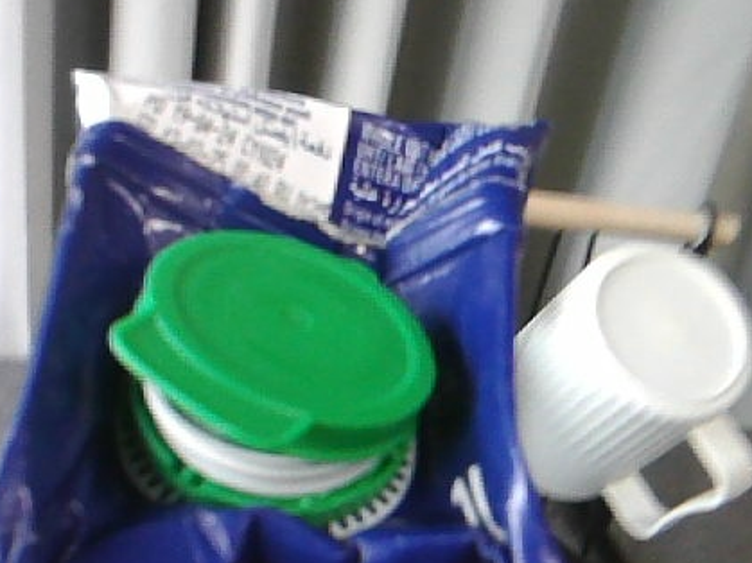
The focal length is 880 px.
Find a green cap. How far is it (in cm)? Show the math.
Pixel: (270, 336)
Edges: (141, 295), (426, 399)
Apparent size = √((426 − 141)² + (399 − 295)²) = 303 px
True size ≈ 2.7 cm
Depth = focal length × true size ÷ apparent size = 880 × 2.7 ÷ 303 = 7.8 cm
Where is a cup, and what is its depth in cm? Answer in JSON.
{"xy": [636, 361], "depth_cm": 33.3}
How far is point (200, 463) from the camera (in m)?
0.075
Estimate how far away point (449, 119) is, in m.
0.523
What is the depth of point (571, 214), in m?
0.388
